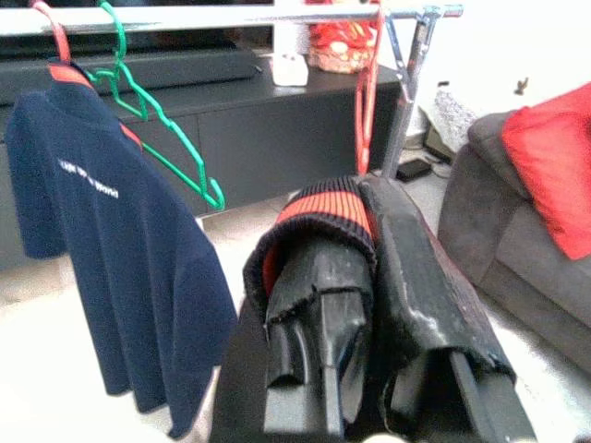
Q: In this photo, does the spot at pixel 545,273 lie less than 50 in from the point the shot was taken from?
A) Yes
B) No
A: A) Yes
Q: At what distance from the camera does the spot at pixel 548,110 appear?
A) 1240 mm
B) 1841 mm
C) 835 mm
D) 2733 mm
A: C) 835 mm
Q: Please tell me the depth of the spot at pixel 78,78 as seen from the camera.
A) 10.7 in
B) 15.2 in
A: B) 15.2 in
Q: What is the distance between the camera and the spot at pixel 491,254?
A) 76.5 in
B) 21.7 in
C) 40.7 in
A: C) 40.7 in
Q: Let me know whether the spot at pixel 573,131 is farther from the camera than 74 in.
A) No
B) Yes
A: A) No
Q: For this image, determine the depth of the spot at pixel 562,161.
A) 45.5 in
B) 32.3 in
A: B) 32.3 in
